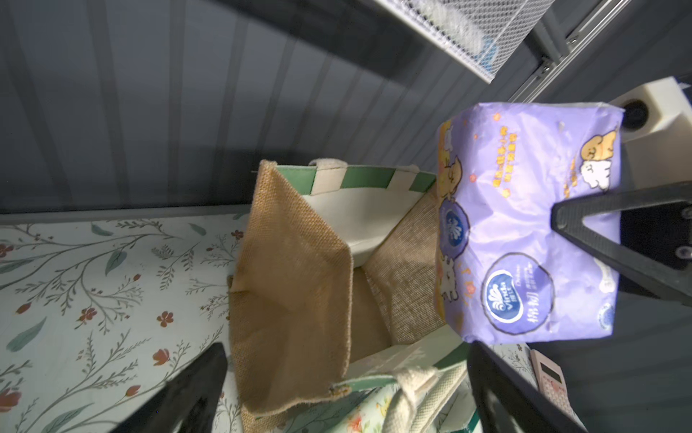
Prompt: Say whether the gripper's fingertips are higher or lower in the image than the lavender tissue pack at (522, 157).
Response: lower

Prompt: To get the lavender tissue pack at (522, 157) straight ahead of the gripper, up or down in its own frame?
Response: up

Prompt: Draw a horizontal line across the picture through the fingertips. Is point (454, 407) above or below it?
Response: below

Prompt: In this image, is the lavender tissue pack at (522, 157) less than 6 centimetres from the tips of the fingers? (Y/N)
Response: N

